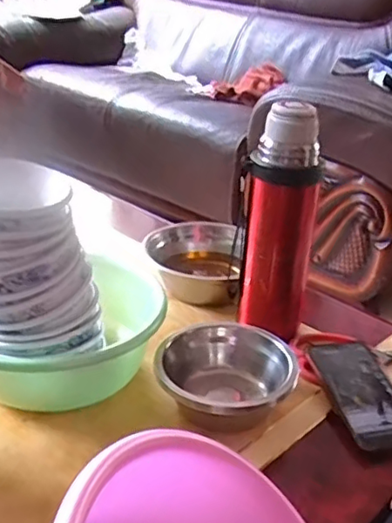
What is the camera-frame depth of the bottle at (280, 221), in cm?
65.8
